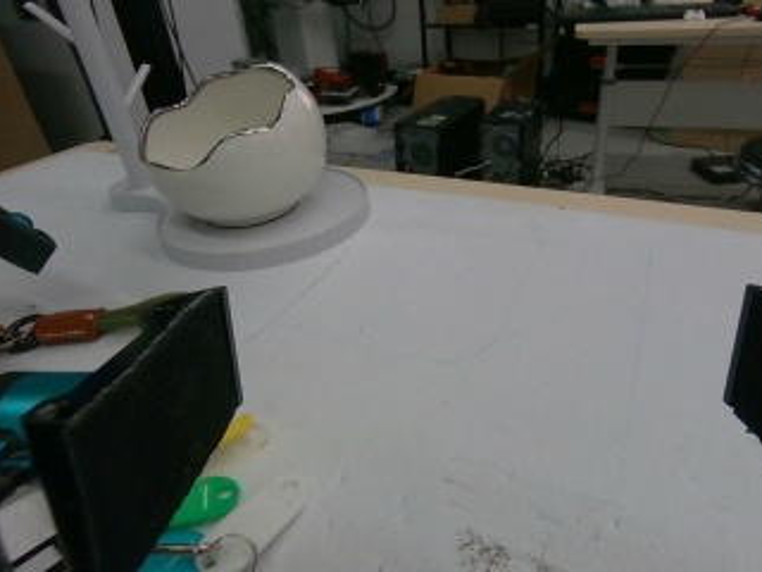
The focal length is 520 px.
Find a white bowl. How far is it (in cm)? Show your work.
Location: (232, 146)
Edges: (157, 189), (317, 110)
Span in pixels = √((317 - 157)² + (189 - 110)²) = 178 px
Physical span ≈ 12.3 cm
Depth = focal length × physical span / span in pixels = 520 × 12.3 / 178 = 35.9 cm
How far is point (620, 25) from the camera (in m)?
1.249
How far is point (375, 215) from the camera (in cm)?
42.3
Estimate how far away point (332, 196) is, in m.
0.425
